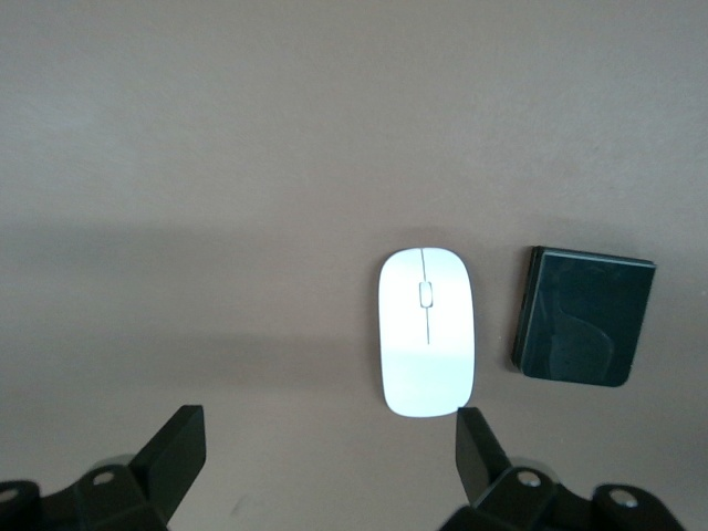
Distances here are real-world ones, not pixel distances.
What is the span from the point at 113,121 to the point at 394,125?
0.567 ft

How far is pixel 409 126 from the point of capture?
26.0 centimetres

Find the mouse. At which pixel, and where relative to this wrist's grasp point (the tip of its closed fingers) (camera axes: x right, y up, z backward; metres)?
(426, 332), offset (0.052, 0.025, -0.094)

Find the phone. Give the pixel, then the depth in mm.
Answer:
(584, 318), 271 mm

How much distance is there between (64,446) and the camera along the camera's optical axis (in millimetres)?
299

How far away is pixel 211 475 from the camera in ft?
0.99

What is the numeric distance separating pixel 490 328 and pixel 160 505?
219 mm

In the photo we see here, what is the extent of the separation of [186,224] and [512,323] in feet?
0.72

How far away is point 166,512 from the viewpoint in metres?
0.12

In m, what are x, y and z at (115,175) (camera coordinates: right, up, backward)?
(-0.152, 0.060, -0.268)

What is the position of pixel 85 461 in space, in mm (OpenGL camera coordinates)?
(-193, -136, -301)

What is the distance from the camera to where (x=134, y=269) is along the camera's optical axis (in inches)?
10.92

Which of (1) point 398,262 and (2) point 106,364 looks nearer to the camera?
(1) point 398,262

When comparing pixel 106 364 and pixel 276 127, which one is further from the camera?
pixel 106 364

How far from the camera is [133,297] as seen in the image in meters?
0.28

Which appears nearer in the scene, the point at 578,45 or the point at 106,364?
the point at 578,45

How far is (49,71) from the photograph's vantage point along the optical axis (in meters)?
0.26

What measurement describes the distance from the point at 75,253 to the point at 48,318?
0.05m

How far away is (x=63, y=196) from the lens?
27.0 cm
